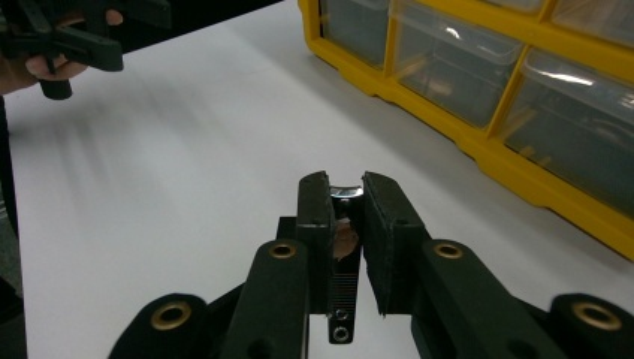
Measured from the camera, the farther of the spot at <284, 142> and the spot at <437, 177> is the spot at <284, 142>.
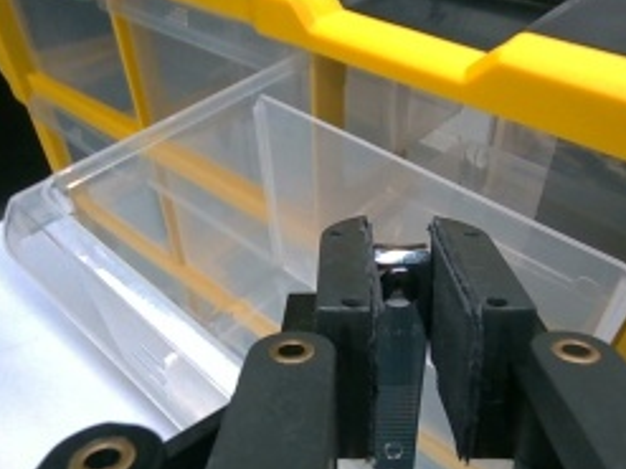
Measured from the camera, the farther of the spot at <589, 346> and the spot at <318, 62> is the spot at <318, 62>.
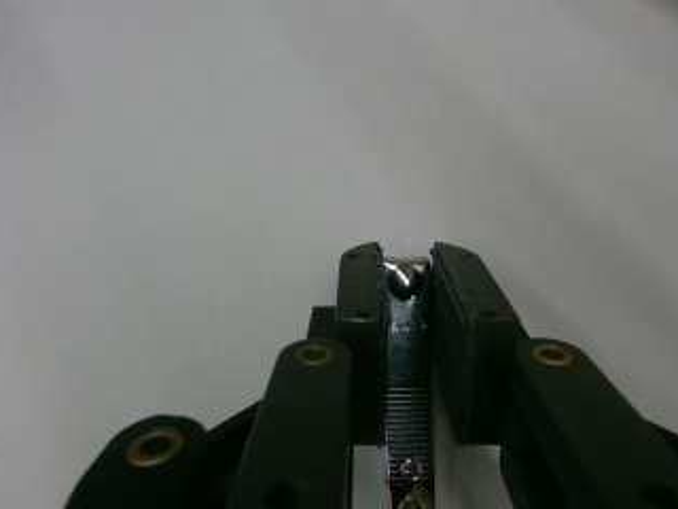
Measured from the camera, the farther of the spot at <454, 444> and the spot at <530, 217> is the spot at <530, 217>.
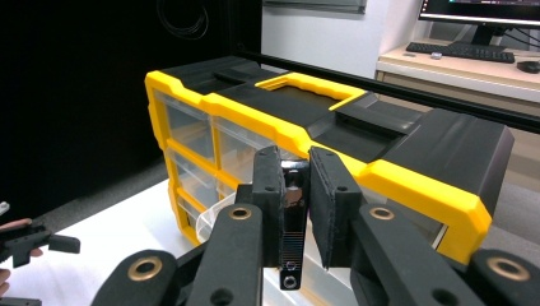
Measured from the camera, the farther of the spot at <461, 247> and the spot at <42, 268> is the spot at <42, 268>.
